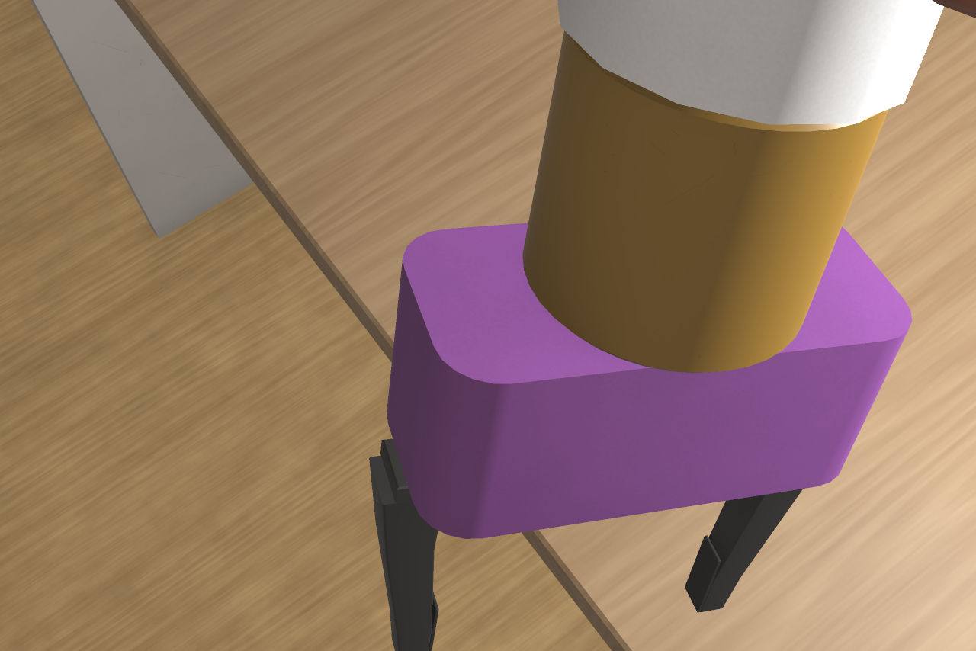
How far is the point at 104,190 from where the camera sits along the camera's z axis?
1.419m

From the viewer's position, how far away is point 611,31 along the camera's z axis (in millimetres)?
212

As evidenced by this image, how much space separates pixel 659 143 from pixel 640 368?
0.056m

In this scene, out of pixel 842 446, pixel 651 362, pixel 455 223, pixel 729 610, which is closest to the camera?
pixel 651 362

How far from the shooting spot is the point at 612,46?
0.699 feet

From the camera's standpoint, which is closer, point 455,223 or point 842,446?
point 842,446

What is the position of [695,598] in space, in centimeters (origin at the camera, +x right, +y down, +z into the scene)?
(6.7, 8.8, 37.8)

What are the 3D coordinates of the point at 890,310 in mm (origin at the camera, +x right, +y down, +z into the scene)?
(97, -4, 283)

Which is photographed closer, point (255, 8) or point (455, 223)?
point (455, 223)

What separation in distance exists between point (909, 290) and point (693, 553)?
0.173 meters

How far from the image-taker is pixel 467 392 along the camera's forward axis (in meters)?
0.249

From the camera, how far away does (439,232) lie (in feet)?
0.929

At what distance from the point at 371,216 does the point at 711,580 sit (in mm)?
289

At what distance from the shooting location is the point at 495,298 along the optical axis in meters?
0.267

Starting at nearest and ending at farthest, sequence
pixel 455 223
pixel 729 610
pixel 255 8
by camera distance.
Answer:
pixel 729 610, pixel 455 223, pixel 255 8

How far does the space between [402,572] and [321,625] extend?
3.062 ft

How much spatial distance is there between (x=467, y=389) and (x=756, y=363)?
67mm

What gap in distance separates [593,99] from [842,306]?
0.308 feet

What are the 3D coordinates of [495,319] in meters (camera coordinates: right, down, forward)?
(0.002, -0.001, 0.261)

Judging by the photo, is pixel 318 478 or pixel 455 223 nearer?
pixel 455 223

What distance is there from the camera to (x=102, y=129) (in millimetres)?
1185

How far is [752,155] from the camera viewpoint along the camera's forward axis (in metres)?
0.216

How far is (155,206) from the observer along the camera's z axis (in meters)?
1.338
